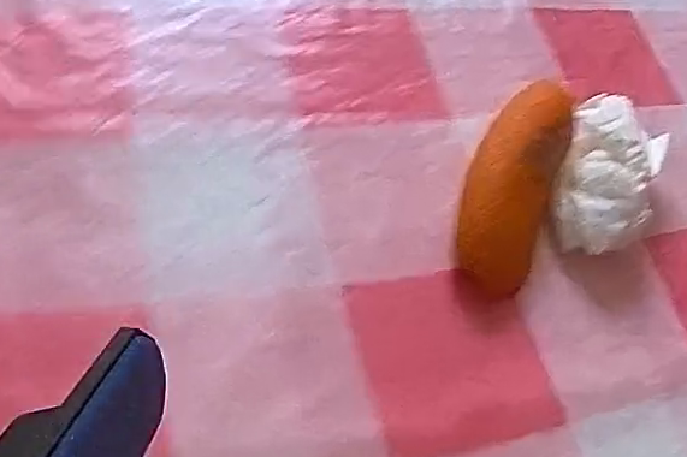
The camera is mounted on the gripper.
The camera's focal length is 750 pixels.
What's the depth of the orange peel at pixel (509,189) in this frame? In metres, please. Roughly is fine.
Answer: It's 0.23 m away.
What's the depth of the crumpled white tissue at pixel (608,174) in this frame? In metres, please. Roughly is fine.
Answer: It's 0.24 m away.
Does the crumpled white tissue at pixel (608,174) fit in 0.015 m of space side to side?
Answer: no
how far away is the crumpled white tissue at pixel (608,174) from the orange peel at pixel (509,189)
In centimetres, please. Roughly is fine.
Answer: That's roughly 4 cm.
